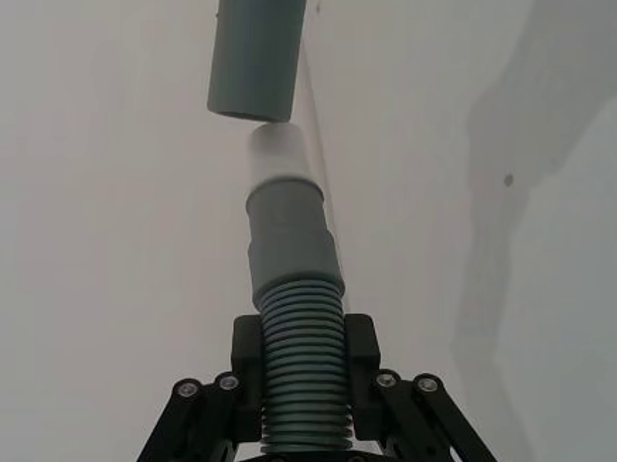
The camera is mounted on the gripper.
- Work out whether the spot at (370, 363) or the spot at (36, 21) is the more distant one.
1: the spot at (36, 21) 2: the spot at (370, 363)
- 1
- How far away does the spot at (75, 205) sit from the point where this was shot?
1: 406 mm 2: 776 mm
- 1
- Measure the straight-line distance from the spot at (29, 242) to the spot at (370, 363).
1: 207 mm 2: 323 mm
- 2
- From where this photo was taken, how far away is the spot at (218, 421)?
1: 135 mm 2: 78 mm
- 1
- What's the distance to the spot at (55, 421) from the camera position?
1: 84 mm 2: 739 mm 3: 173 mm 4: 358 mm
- 4
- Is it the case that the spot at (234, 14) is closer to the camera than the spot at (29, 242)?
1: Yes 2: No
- 1
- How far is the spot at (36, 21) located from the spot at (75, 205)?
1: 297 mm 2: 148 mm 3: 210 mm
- 2
